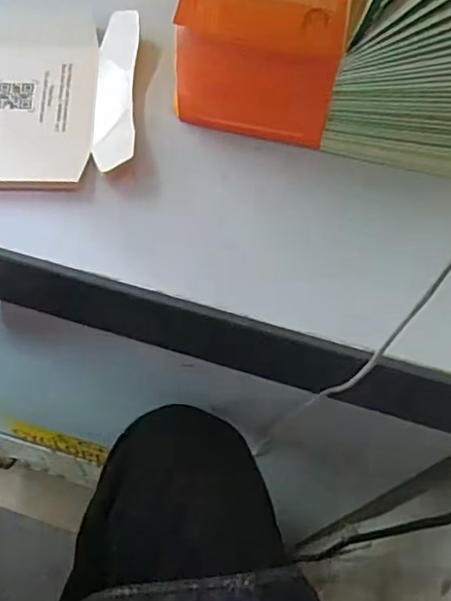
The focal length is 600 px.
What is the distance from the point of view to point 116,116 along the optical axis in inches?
17.46

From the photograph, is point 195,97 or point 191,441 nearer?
point 195,97

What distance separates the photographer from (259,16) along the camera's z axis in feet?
1.194

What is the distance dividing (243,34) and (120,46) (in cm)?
14.1

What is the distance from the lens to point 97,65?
1.541ft

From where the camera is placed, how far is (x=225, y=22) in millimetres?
371

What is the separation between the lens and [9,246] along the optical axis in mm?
399

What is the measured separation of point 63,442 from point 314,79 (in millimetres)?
658

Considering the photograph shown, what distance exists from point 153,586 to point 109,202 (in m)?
0.275

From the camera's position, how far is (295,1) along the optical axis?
353 millimetres

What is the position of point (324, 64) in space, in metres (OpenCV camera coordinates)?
(0.061, -0.148, 0.382)

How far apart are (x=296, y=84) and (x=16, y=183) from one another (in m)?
0.205

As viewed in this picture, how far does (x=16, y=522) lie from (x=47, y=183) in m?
0.535

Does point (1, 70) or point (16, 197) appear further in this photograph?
point (1, 70)

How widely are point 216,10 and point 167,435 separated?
0.310 metres

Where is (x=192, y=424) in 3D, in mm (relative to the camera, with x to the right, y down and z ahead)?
(-27, 100, 481)

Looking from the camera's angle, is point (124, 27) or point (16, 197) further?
point (124, 27)

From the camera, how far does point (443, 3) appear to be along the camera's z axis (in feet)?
1.121

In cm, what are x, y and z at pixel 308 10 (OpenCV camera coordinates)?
(4.8, -17.0, 35.6)

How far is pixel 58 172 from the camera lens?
0.423m

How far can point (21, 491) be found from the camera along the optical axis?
3.806 ft
